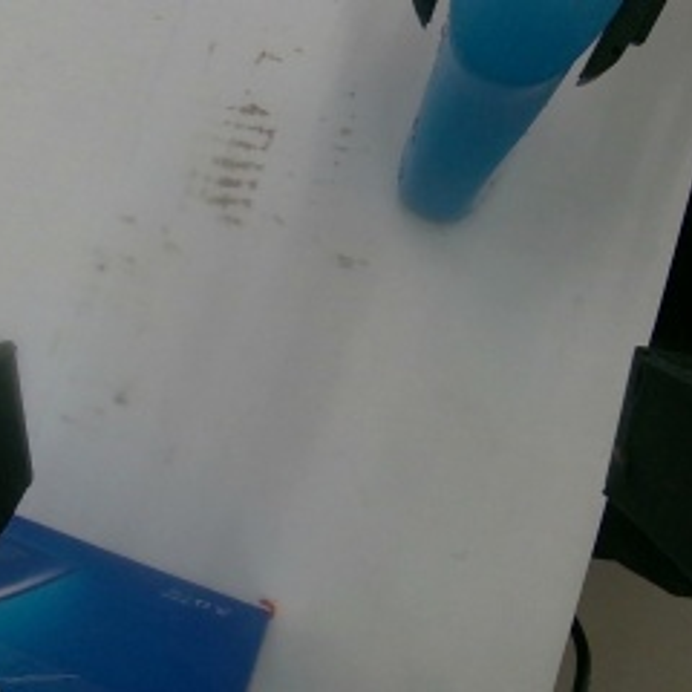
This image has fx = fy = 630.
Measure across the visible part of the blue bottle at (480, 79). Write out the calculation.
Actual size ≈ 4.2 cm
Edges: (439, 49), (532, 117)
Size in pixels = √((532 − 439)² + (117 − 49)²) = 115 px
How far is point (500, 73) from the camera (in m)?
0.198
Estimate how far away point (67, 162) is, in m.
0.368
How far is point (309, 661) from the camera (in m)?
0.319
